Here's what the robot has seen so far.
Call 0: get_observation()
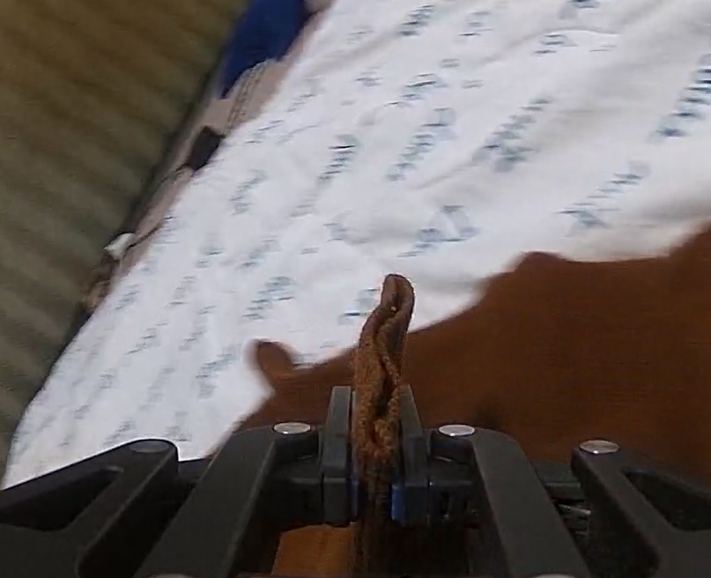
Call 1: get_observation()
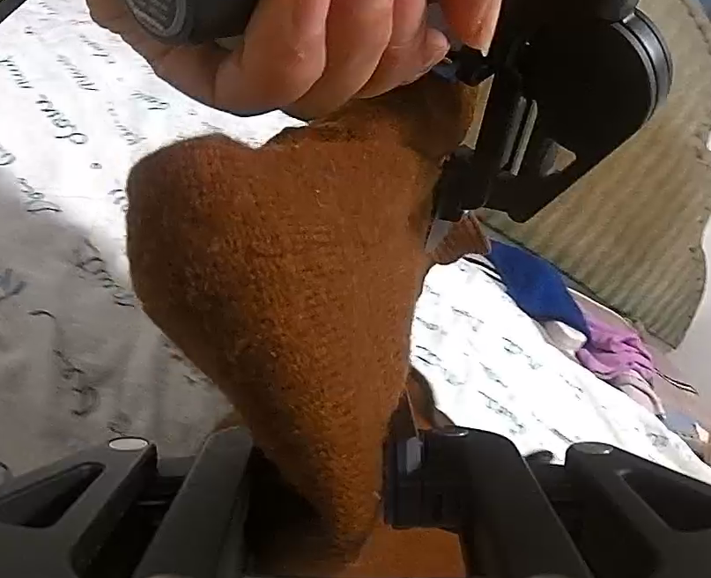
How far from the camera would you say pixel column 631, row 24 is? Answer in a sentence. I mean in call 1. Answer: The range from the camera to pixel column 631, row 24 is 15.9 centimetres.
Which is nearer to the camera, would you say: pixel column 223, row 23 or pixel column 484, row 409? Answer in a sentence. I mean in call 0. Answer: Between pixel column 484, row 409 and pixel column 223, row 23, the nearer to the camera turns out to be pixel column 484, row 409.
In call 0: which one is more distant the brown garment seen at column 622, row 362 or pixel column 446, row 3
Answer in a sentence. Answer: Looking at the brown garment seen at column 622, row 362 and pixel column 446, row 3, the one further back is pixel column 446, row 3.
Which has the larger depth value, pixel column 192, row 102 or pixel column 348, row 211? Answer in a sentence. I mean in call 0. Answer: Comparing pixel column 192, row 102 with pixel column 348, row 211, the object at greater depth is pixel column 192, row 102.
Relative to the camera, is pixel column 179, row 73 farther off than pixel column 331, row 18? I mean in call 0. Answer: Yep
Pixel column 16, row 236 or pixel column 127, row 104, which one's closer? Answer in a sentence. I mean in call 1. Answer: Of the two, pixel column 127, row 104 and pixel column 16, row 236, the one nearest the camera is pixel column 16, row 236.
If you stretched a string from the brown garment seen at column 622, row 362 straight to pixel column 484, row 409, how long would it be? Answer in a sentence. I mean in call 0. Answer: As the crow flies, the brown garment seen at column 622, row 362 to pixel column 484, row 409 is 4.8 centimetres.
